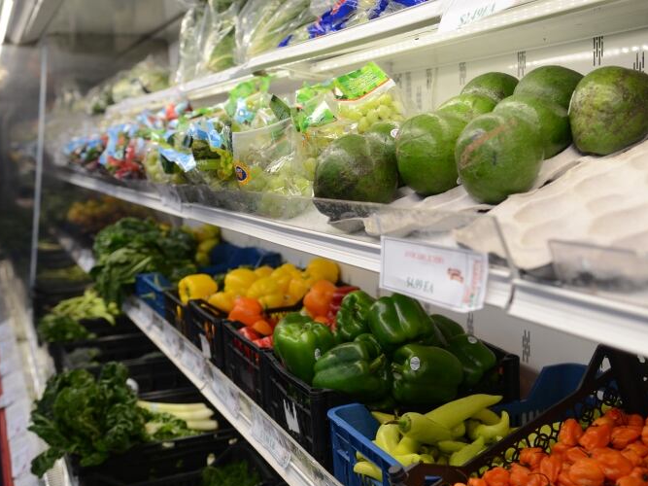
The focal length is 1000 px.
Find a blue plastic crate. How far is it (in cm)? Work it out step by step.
Location: (365, 428)
Edge pixels: (334, 461), (581, 377)
Apparent size = √((581 − 334)² + (461 − 377)²) = 261 px
True size ≈ 34.1 cm
Depth = focal length × true size ÷ apparent size = 1000 × 34.1 ÷ 261 = 130.7 cm
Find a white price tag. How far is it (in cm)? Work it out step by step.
Location: (434, 273)
Edge pixels: (381, 259), (485, 287)
Apparent size = √((485 − 381)² + (287 − 259)²) = 108 px
True size ≈ 11.1 cm
Depth = focal length × true size ÷ apparent size = 1000 × 11.1 ÷ 108 = 102.8 cm
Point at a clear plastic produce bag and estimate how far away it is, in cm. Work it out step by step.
Location: (271, 170)
Edge pixels: (256, 129), (288, 217)
Apparent size = √((288 − 256)² + (217 − 129)²) = 94 px
True size ≈ 13.8 cm
Depth = focal length × true size ÷ apparent size = 1000 × 13.8 ÷ 94 = 146.8 cm
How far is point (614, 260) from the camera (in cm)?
89.0
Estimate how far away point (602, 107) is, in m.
1.138
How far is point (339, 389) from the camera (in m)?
1.356
